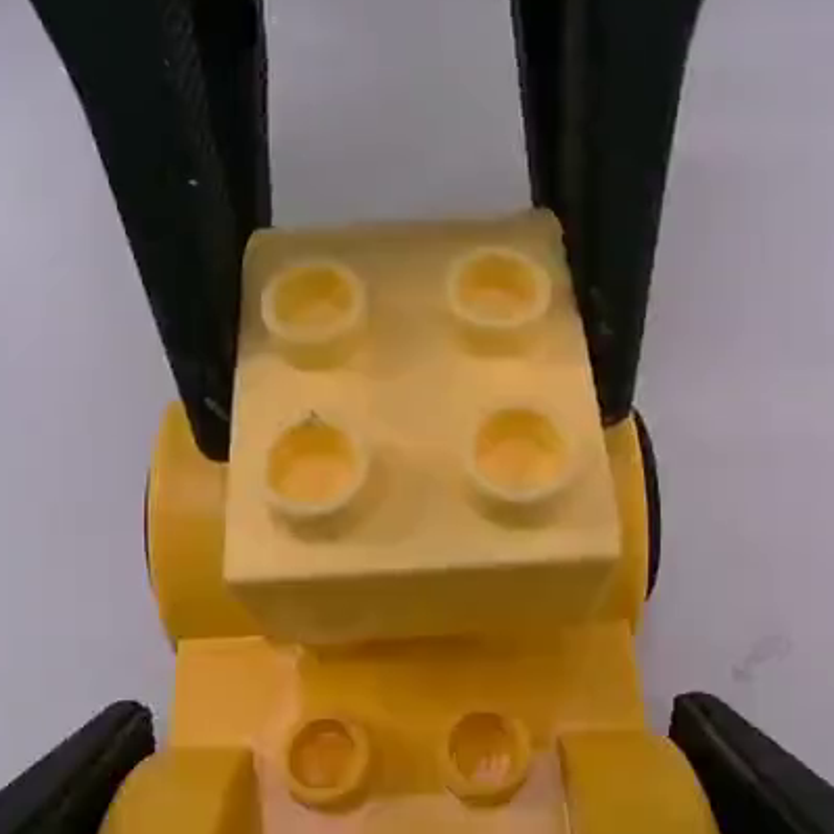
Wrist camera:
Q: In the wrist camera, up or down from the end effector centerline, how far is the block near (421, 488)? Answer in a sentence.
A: You need 4.0 cm up.
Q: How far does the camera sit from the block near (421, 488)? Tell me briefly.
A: 6.8 cm, roughly.
